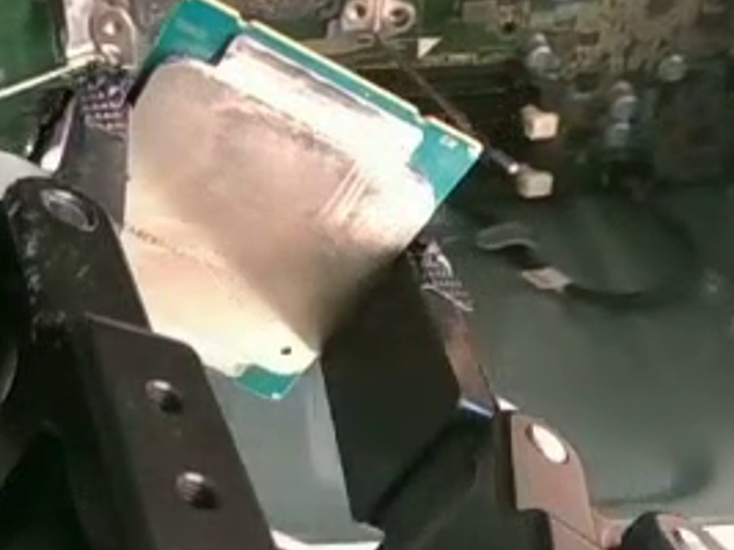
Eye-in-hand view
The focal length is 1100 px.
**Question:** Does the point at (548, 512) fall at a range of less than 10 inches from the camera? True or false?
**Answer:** True

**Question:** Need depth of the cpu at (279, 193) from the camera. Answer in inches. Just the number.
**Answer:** 5.7

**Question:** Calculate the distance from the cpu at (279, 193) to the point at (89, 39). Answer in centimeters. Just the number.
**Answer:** 18.2

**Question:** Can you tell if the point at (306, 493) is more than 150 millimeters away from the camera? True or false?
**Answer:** True

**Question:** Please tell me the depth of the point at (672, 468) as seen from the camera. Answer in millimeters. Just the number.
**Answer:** 267

